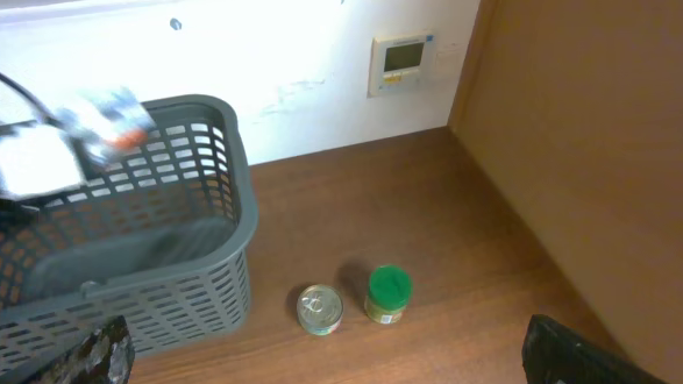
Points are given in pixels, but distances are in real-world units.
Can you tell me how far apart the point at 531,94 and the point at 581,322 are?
1.317ft

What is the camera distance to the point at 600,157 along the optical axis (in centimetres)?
57.6

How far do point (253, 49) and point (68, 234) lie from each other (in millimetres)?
449

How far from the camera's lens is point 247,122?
2.507ft

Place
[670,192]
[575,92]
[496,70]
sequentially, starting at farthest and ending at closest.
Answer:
1. [496,70]
2. [575,92]
3. [670,192]

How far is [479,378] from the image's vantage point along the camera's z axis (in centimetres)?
57.2

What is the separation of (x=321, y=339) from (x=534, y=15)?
638mm

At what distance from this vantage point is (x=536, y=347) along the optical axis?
0.276 ft

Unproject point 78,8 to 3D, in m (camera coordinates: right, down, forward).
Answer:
(-0.382, -0.266, 0.535)

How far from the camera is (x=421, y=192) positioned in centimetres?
81.2

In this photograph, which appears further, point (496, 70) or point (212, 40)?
point (496, 70)

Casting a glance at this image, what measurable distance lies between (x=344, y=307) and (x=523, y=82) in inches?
20.27

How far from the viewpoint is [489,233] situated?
0.751 metres

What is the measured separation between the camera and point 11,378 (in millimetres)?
61

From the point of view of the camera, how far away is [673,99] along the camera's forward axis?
1.530 ft

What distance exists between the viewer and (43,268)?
0.619 m

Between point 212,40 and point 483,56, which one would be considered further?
point 483,56

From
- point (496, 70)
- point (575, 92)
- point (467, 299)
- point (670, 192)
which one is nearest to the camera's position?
point (670, 192)

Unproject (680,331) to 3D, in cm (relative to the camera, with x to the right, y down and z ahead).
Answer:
(46.0, 18.9, 52.1)

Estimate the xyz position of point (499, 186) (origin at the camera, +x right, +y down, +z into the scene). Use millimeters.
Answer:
(342, -11, 826)

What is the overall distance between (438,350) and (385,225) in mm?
251

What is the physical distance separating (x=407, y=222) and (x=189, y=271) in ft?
1.581

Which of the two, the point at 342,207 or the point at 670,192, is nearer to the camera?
the point at 670,192
